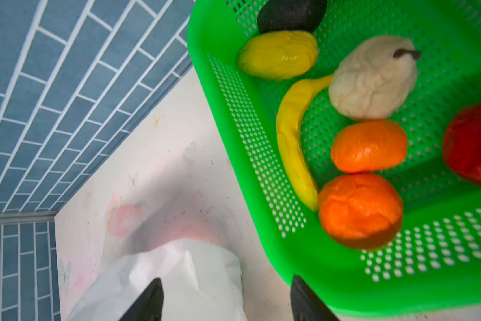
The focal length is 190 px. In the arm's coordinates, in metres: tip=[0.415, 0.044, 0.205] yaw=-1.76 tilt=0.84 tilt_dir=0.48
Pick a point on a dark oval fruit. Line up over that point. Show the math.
Dark oval fruit: pixel (284, 14)
Going straight down, the gripper lands at: (283, 249)
Gap right in the image: about 0.007 m
Gap up in the image: about 0.255 m
Image right, in the arm's axes = (cos(yaw), sin(yaw)) = (cos(-1.76), sin(-1.76)) = (-0.188, -0.982)
Image up, in the arm's axes = (-sin(yaw), cos(yaw)) = (0.982, -0.188)
Move = gap right * image right + gap up * image up = 0.007 * (-0.188, -0.982) + 0.255 * (0.982, -0.188) = (0.249, -0.055) m
Target = tip + move = (0.415, 0.044) + (0.249, -0.055) = (0.664, -0.011) m
Distance to move = sqrt(0.249^2 + (-0.055)^2) = 0.255 m
Lined up already (within 0.02 m)? 0.255 >= 0.02, so no
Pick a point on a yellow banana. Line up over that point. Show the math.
Yellow banana: pixel (299, 97)
Going straight down, the gripper lands at: (283, 249)
Gap right in the image: about 0.014 m
Gap up in the image: about 0.161 m
Image right, in the arm's axes = (cos(yaw), sin(yaw)) = (cos(-1.76), sin(-1.76)) = (-0.188, -0.982)
Image up, in the arm's axes = (-sin(yaw), cos(yaw)) = (0.982, -0.188)
Move = gap right * image right + gap up * image up = 0.014 * (-0.188, -0.982) + 0.161 * (0.982, -0.188) = (0.155, -0.044) m
Target = tip + move = (0.415, 0.044) + (0.155, -0.044) = (0.570, 0.000) m
Distance to move = sqrt(0.155^2 + (-0.044)^2) = 0.161 m
Lined up already (within 0.02 m)? 0.161 >= 0.02, so no
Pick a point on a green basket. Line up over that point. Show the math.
Green basket: pixel (429, 272)
Going straight down, the gripper lands at: (283, 249)
Gap right in the image: about 0.097 m
Gap up in the image: about -0.006 m
Image right, in the arm's axes = (cos(yaw), sin(yaw)) = (cos(-1.76), sin(-1.76)) = (-0.188, -0.982)
Image up, in the arm's axes = (-sin(yaw), cos(yaw)) = (0.982, -0.188)
Move = gap right * image right + gap up * image up = 0.097 * (-0.188, -0.982) + (-0.006) * (0.982, -0.188) = (-0.024, -0.094) m
Target = tip + move = (0.415, 0.044) + (-0.024, -0.094) = (0.391, -0.050) m
Distance to move = sqrt((-0.024)^2 + (-0.094)^2) = 0.097 m
Lined up already (within 0.02 m)? 0.097 >= 0.02, so no
